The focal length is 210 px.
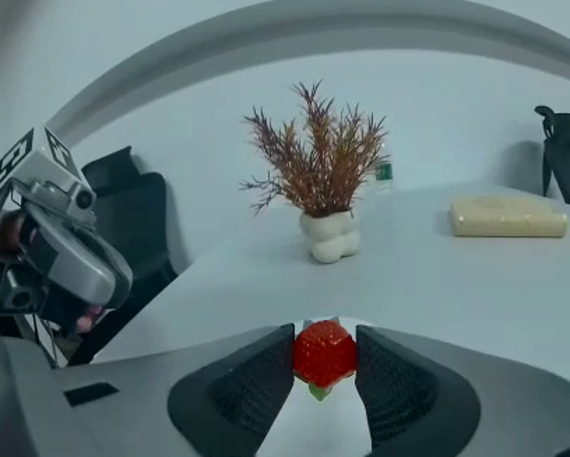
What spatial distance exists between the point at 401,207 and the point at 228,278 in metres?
0.48

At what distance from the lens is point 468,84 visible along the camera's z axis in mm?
543

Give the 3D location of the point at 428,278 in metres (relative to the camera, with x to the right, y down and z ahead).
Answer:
(0.181, 0.066, 0.227)

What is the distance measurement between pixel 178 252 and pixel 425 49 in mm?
1382

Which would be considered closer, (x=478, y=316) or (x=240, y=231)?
(x=478, y=316)

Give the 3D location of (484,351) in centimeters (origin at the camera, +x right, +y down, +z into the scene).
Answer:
(15.9, 10.6, 11.2)

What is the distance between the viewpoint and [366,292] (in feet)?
0.79

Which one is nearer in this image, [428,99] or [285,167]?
[285,167]

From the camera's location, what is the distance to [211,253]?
0.50 m

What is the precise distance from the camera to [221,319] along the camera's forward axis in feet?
0.85

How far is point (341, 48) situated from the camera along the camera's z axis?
24.19 inches

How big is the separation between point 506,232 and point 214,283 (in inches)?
20.48

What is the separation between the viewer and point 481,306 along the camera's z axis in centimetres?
15.4

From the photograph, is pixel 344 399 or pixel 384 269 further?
pixel 384 269

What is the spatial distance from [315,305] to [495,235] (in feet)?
1.12

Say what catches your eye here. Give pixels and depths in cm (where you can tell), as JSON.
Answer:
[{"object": "plate", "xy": [310, 447]}, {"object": "red strawberry", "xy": [324, 352], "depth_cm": 8.9}, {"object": "pale yellow block", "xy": [507, 215], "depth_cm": 24.2}]

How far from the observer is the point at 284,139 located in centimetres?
30.3

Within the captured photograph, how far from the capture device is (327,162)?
27.2 cm
